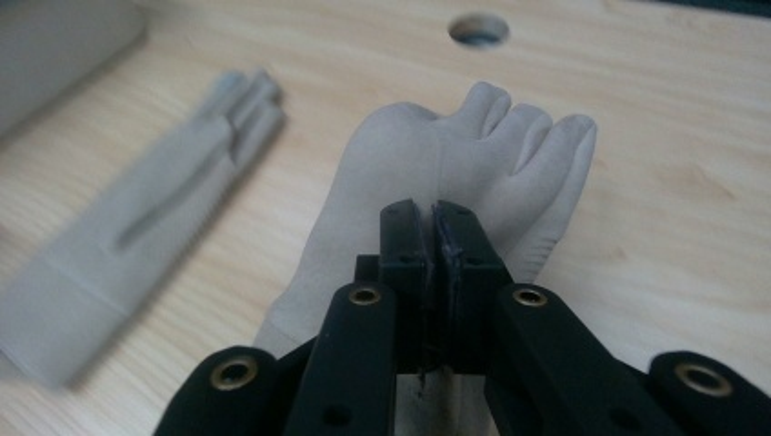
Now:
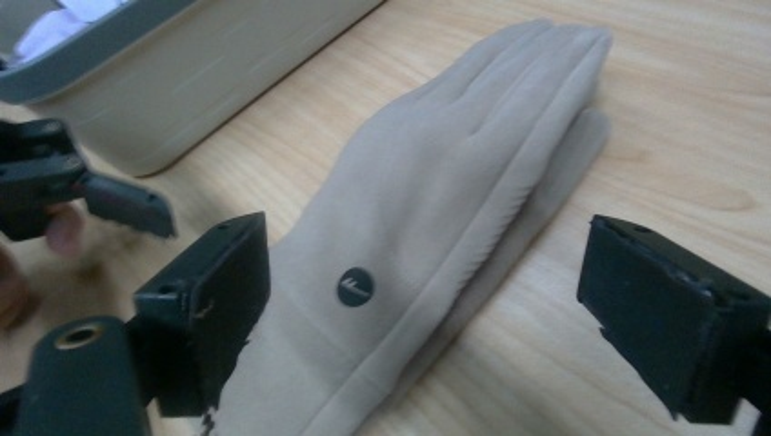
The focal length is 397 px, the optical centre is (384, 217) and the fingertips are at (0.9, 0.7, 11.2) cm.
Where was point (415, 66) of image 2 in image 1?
[162, 96]
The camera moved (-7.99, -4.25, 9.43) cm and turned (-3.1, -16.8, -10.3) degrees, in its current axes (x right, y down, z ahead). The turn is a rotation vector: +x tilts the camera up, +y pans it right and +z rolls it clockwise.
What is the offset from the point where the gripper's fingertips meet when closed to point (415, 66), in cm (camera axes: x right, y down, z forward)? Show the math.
Same point in image 1: (162, 96)
Lens distortion: small
Corrected for the turn = (162, 96) rotated by (3.1, 16.8, 10.3) degrees = (317, 61)
Shift in x = 317 - 415 = -98 px
Pixels from centre = 317 - 384 = -67 px
Depth = (focal length × move right - pixels from centre × move ahead) / shift = (397 × (-7.99) - (-67) × 9.43) / (-98) = (-3172.03 - (-631.81)) / (-98) = -2540.22 / (-98) = 25.9 cm
Right of the camera = (x - centre x) × depth / focal length = (415 - 384) × 25.9 / 397 = 2.0 cm
Down from the camera = (y - centre y) × depth / focal length = (66 - 217) × 25.9 / 397 = -9.9 cm
From the fingertips = (right, down, depth) - fingertips = (2.0, -9.9, 25.9) - (0.9, 0.7, 11.2) = (1.1, -10.6, 14.7) cm
Would the fingertips close on that exact spot? no
